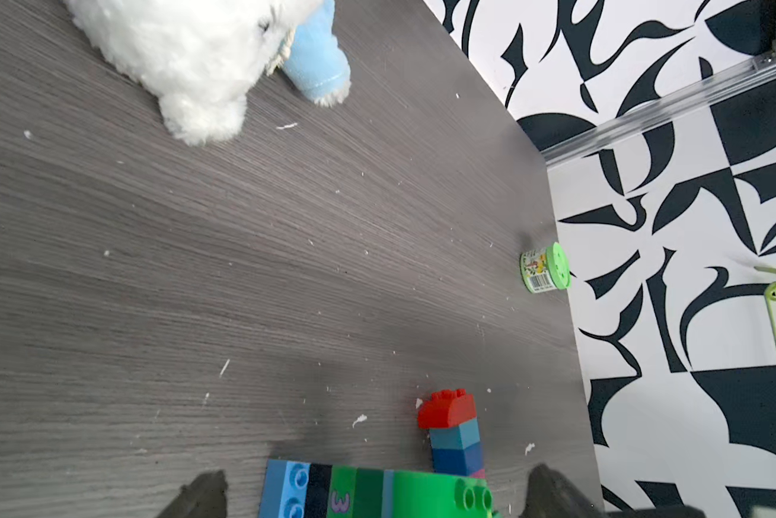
From the fingertips, the distance to the green brick at (371, 477) comes to 9.6cm.
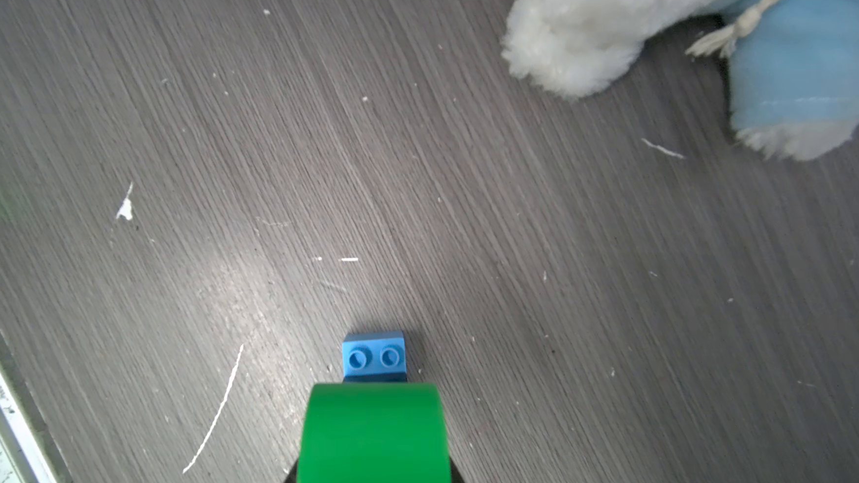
From the fingertips, the distance to the green curved brick at (373, 474) comes to 3.0cm.
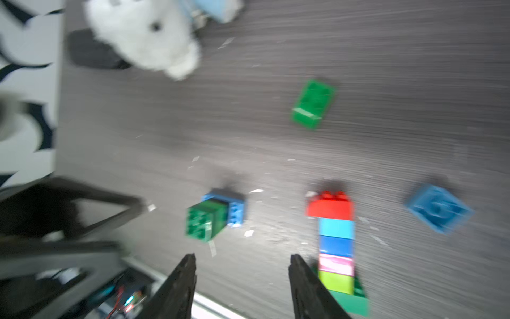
From the fingertips, the distance to the blue brick at (434, 205) comes to 20.9cm.
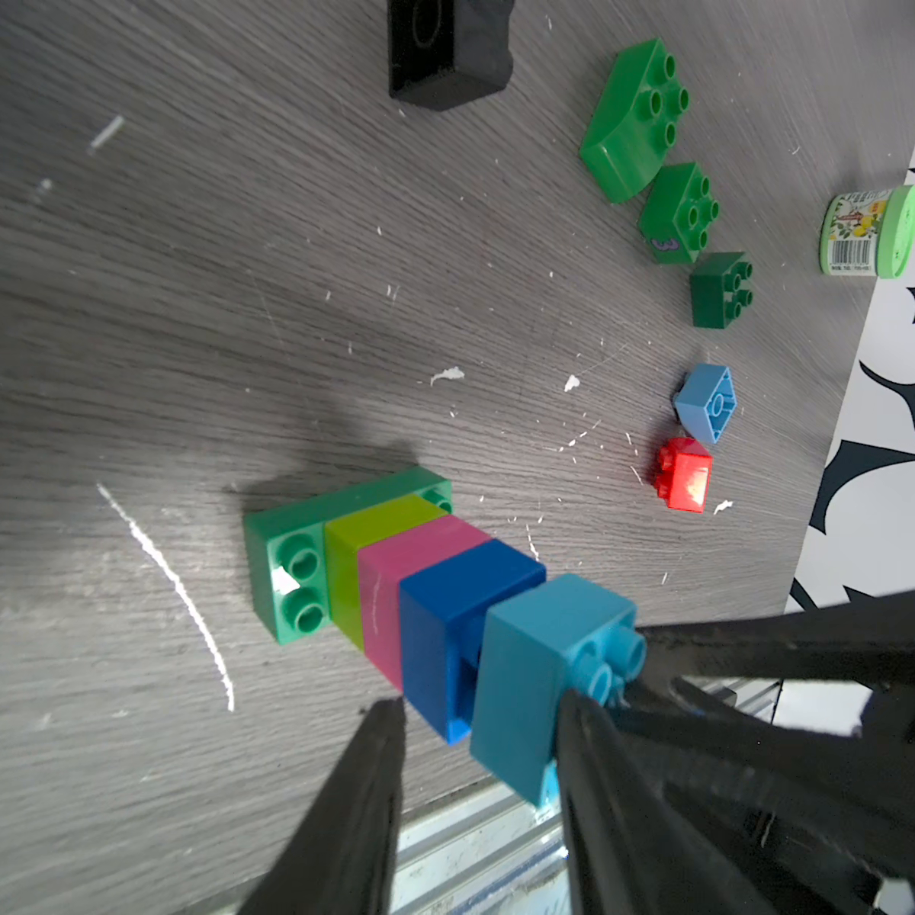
From the fingertips, the distance to the light blue brick at (708, 395) comes to 25.1cm.
